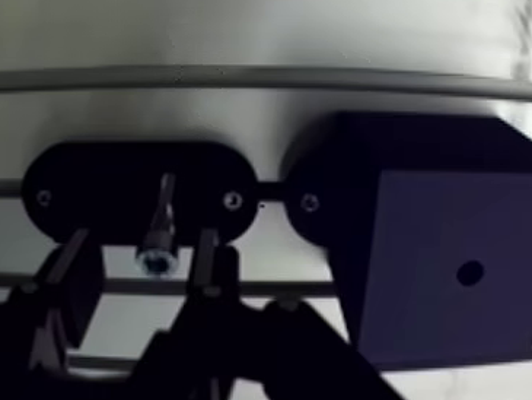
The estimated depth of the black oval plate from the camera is 227 millimeters.
